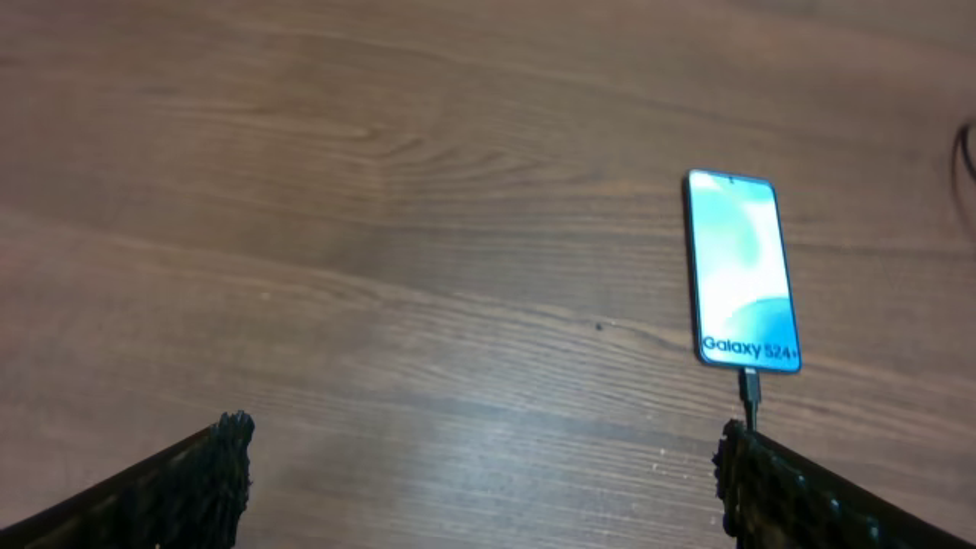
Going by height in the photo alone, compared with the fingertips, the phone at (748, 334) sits higher.
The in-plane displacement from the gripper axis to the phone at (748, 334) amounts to 18.2 centimetres to the right and 11.8 centimetres down.
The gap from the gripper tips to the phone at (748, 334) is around 31.1 centimetres.
